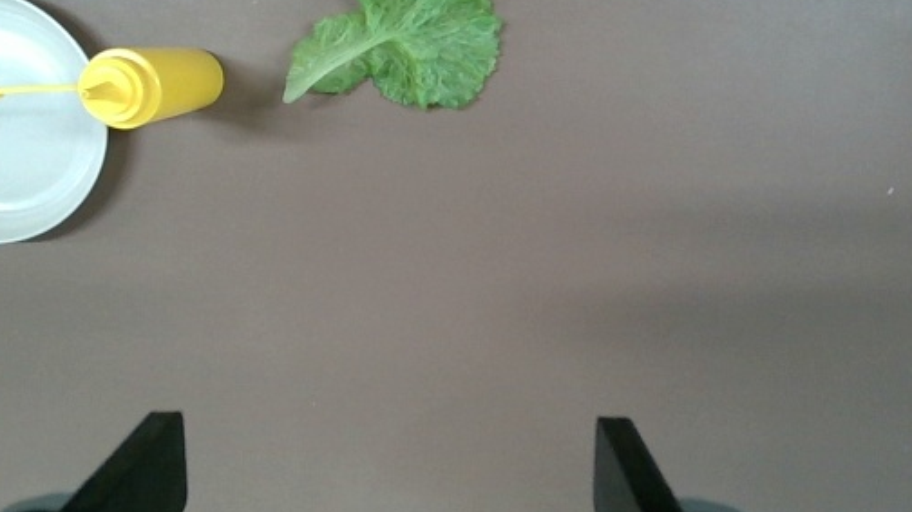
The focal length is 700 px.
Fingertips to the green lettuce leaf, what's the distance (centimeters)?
Approx. 39.8 centimetres
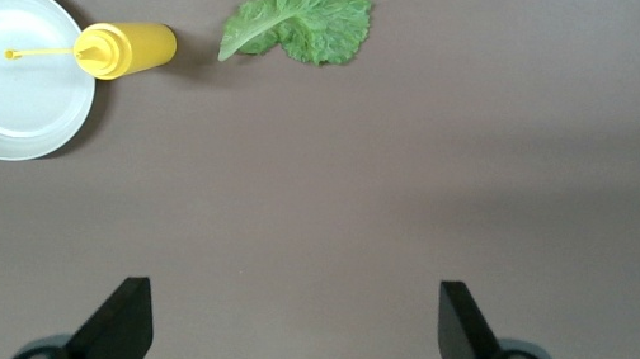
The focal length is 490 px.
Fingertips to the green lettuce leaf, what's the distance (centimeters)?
Approx. 39.8 centimetres
